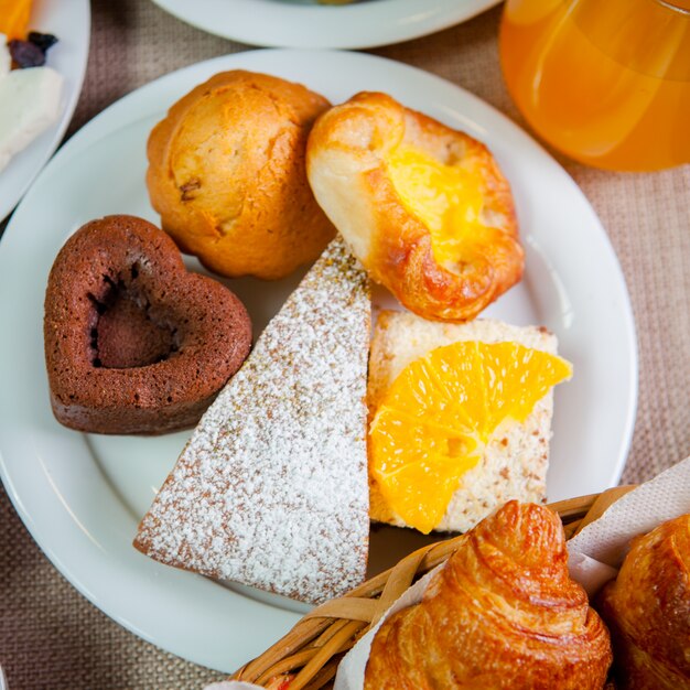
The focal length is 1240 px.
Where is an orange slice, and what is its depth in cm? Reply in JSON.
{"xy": [451, 420], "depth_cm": 44.2}
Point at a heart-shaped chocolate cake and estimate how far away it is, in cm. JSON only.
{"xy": [136, 332], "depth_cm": 45.8}
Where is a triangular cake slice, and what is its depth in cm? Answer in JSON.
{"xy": [280, 454], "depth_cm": 44.3}
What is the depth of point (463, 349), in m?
0.446
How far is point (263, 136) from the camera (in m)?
0.452
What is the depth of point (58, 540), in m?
0.464
